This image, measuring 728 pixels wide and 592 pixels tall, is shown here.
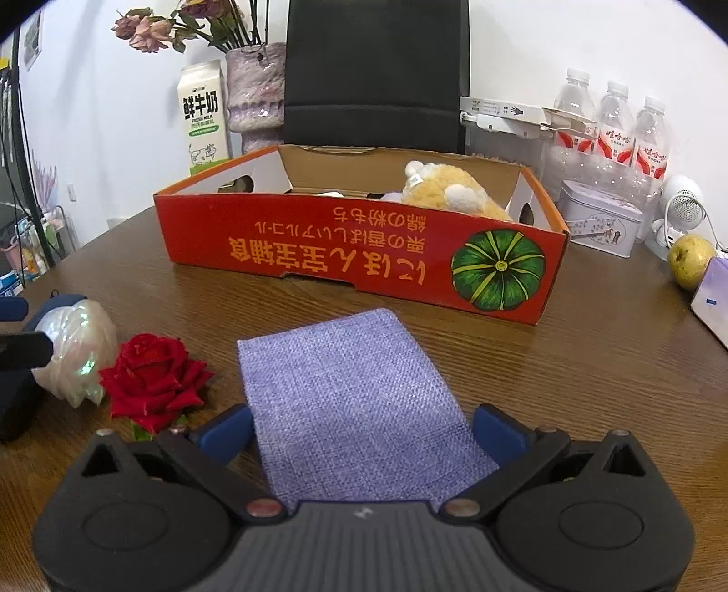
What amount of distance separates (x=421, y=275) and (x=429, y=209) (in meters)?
0.047

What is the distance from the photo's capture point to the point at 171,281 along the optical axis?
0.869 feet

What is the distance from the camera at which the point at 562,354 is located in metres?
0.194

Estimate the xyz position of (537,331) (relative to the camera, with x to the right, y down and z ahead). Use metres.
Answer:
(0.119, 0.001, 0.212)

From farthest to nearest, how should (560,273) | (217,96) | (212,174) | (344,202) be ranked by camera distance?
(217,96), (212,174), (560,273), (344,202)

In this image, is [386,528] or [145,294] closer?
[386,528]

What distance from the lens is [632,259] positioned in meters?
0.323

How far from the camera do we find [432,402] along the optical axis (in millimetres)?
160

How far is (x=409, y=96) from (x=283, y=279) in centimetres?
29.0

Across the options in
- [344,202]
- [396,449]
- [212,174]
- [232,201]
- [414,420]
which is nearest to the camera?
[396,449]

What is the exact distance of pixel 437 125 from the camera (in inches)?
13.95

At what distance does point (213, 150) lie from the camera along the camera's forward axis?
1.529 ft

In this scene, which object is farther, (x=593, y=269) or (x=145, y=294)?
(x=593, y=269)

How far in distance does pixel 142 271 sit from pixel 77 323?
0.577ft

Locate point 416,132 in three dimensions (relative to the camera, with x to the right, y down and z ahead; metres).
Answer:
(0.065, -0.247, 0.371)

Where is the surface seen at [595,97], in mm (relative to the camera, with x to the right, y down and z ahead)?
(330, -332, 311)

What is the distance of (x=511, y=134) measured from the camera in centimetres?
32.9

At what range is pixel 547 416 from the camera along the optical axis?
157 mm

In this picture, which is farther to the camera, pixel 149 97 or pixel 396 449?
pixel 149 97

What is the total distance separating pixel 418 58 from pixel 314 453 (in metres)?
0.427

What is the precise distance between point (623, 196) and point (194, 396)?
53.2 centimetres

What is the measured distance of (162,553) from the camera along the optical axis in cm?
3.8

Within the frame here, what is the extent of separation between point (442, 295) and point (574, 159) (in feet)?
1.099
